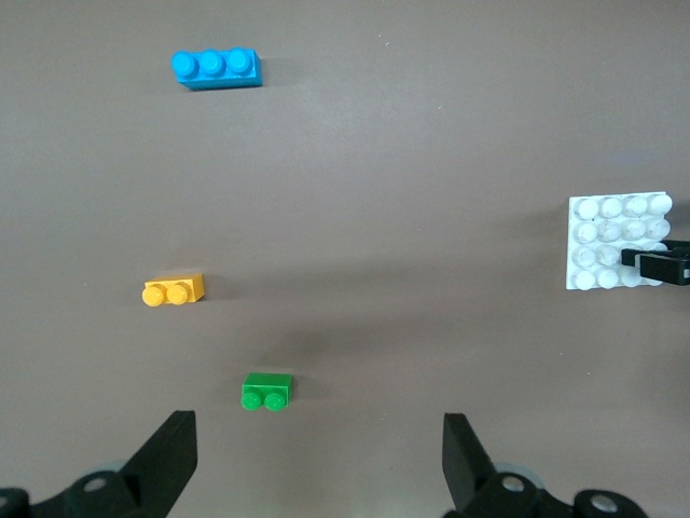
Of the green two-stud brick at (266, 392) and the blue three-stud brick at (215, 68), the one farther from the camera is the green two-stud brick.
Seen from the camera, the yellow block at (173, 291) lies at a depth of 52.6 centimeters.
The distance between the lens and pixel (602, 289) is 58.0 centimeters.
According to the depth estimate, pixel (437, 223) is 56.1 centimeters from the camera.
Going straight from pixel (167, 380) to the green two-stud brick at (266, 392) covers 15.7 centimeters.
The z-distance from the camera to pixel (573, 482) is 63.5 centimeters.
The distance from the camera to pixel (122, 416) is 61.0 centimeters.
